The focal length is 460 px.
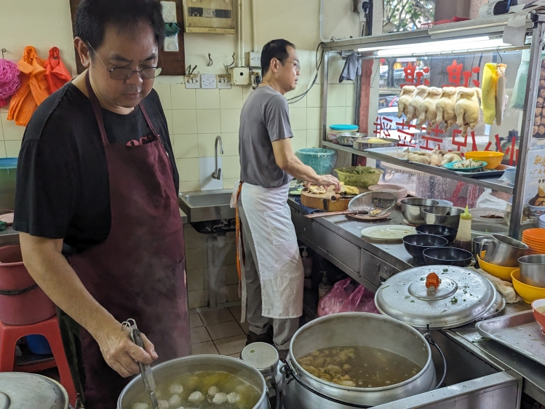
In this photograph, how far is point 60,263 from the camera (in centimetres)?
135

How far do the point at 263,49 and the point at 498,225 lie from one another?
1.87m

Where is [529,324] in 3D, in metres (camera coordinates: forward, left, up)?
(1.61, -0.91, -0.43)

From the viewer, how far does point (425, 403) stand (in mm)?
1110

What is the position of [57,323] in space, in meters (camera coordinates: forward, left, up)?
(2.84, 1.28, -0.71)

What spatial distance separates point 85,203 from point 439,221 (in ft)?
6.22

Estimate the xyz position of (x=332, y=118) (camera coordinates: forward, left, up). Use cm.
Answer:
(428, -56, 80)

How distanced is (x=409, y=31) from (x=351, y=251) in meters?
1.39

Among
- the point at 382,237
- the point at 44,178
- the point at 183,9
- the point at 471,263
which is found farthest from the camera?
the point at 183,9

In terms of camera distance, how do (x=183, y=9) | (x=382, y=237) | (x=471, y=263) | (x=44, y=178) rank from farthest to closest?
(x=183, y=9) → (x=382, y=237) → (x=471, y=263) → (x=44, y=178)

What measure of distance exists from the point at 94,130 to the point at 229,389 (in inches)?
36.9

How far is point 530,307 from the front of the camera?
1.74 m

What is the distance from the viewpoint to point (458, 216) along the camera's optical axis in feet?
8.29

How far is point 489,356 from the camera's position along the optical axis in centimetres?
144

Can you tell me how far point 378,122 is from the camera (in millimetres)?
4144

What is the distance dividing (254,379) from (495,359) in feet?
2.64

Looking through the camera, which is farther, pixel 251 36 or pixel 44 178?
pixel 251 36

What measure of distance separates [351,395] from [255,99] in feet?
7.55

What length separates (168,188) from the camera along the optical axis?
1.78m

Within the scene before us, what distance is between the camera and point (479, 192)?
3137 mm

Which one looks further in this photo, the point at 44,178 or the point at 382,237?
the point at 382,237

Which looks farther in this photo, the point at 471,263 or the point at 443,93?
the point at 443,93

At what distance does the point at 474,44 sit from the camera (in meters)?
2.66
